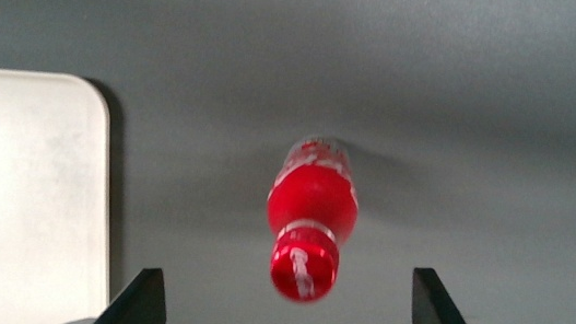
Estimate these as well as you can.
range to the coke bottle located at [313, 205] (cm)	20.5
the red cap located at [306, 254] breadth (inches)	1.1
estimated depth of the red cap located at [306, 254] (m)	0.169
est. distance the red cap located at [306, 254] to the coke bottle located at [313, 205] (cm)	3.8
